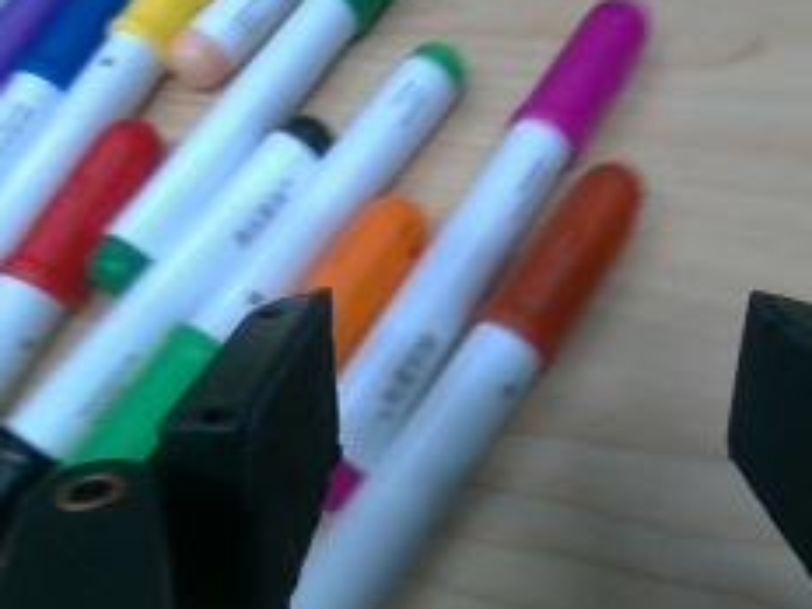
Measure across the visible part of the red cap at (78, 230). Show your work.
Real size ≈ 4.4 cm
Endpoints: (36, 285), (156, 131)
Size in pixels = √((156 − 36)² + (285 − 131)²) = 195 px
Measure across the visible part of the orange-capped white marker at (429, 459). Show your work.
Real size ≈ 1.3 cm
Endpoints: (399, 438), (459, 481)
Size in pixels = √((459 − 399)² + (481 − 438)²) = 74 px
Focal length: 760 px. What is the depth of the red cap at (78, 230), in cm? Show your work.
Depth = focal length × real size / size in pixels = 760 × 4.4 / 195 = 17.1 cm
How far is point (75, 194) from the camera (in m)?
0.165
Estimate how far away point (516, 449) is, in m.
0.146
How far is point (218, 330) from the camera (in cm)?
14.6
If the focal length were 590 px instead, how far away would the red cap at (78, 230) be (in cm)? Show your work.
Depth = focal length × real size / size in pixels = 590 × 4.4 / 195 = 13.3 cm
